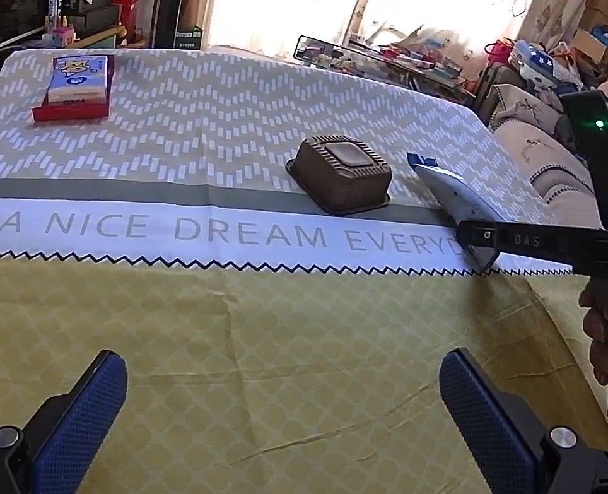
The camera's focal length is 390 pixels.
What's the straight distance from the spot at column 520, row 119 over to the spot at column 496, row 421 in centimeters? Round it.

Roughly 231 centimetres

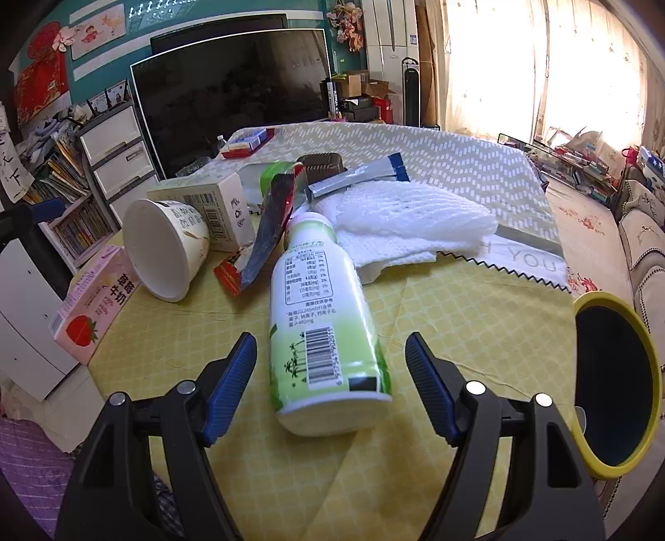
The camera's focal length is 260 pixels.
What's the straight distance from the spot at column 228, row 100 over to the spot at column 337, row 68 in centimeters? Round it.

Roughly 122 centimetres

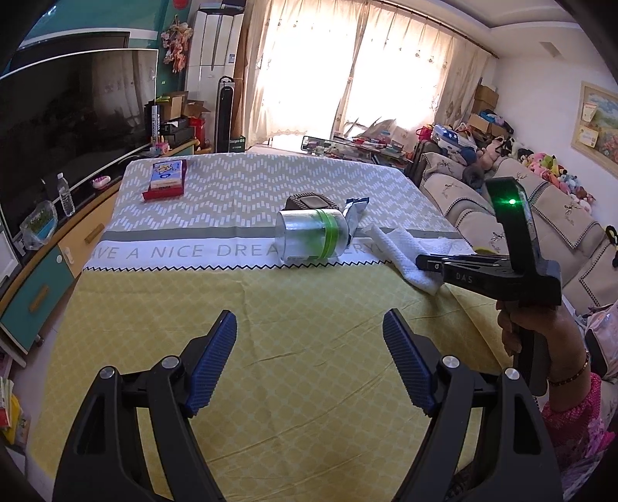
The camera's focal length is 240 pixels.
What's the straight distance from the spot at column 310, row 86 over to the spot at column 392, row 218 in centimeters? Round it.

Roughly 275 centimetres

